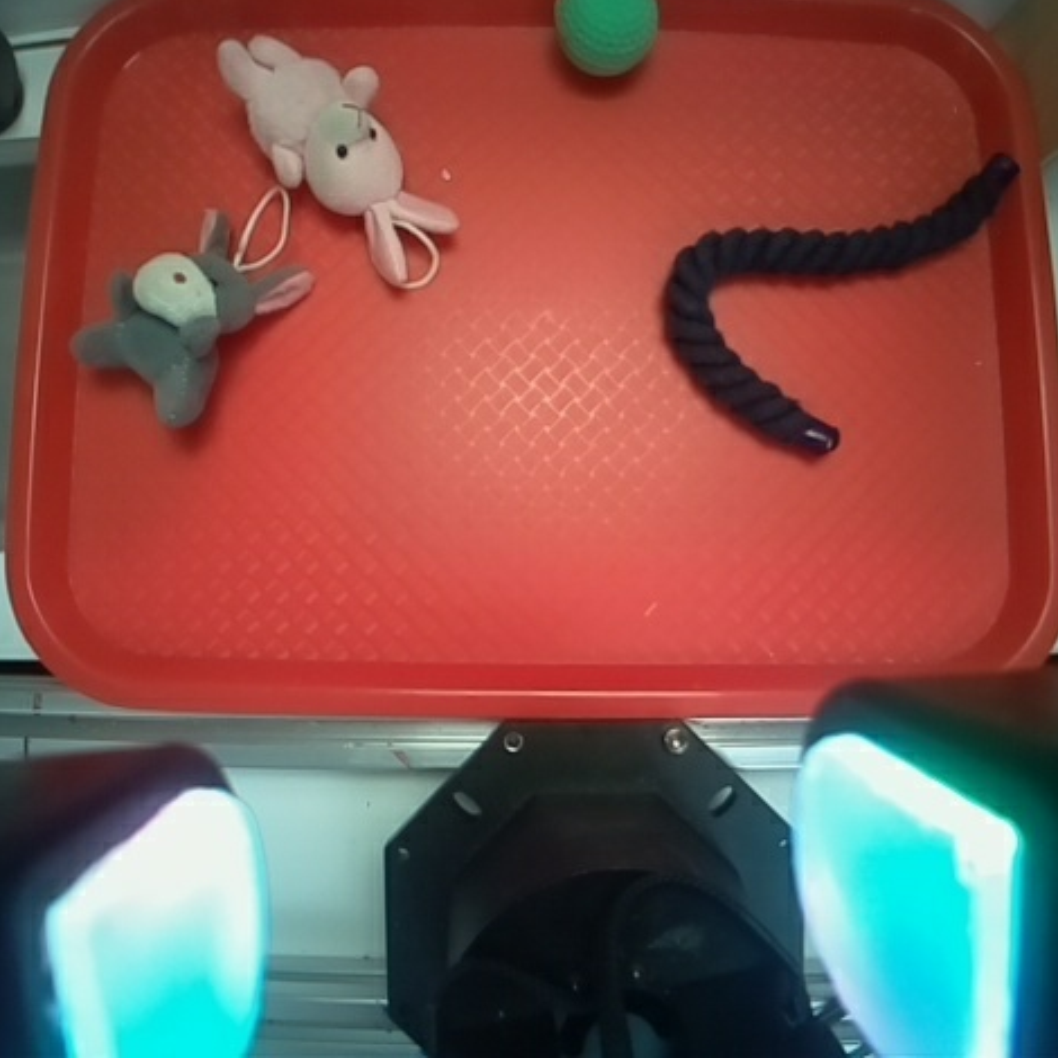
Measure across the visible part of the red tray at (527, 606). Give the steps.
Real size ~ 39.7 cm
Opposite edges: (21, 346), (1054, 346)
Size in pixels = 1054 - 21 = 1033 px
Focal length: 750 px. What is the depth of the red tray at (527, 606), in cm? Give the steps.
Depth = focal length * real size / size in pixels = 750 * 39.7 / 1033 = 28.8 cm
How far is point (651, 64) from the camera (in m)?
0.293
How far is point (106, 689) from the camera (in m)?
0.271
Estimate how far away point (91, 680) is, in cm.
27.0
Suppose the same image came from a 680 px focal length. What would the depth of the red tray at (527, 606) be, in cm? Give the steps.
Depth = focal length * real size / size in pixels = 680 * 39.7 / 1033 = 26.1 cm
